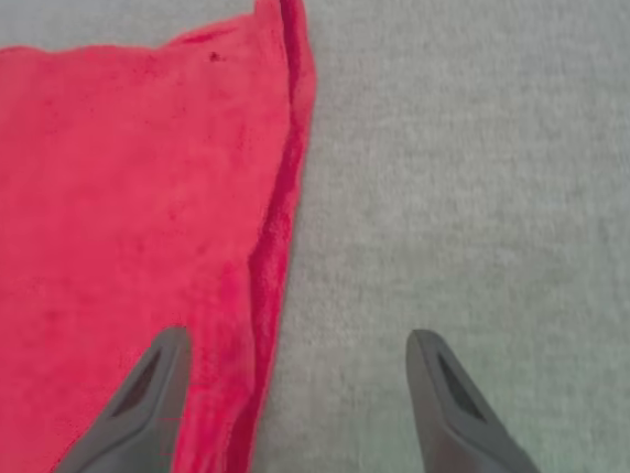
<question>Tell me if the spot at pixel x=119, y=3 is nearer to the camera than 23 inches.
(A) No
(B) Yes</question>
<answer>B</answer>
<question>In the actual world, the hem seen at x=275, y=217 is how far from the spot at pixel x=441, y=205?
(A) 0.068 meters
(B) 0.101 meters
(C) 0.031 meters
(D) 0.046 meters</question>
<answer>D</answer>
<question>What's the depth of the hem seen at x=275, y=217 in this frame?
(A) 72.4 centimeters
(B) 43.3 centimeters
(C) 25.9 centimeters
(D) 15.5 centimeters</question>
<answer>D</answer>
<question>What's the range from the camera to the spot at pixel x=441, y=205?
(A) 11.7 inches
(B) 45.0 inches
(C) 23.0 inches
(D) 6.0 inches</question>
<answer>D</answer>
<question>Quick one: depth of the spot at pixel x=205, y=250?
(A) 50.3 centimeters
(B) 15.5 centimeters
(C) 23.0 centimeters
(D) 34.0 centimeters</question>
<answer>B</answer>
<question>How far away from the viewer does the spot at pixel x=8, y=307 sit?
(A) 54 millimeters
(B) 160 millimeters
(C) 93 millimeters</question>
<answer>B</answer>
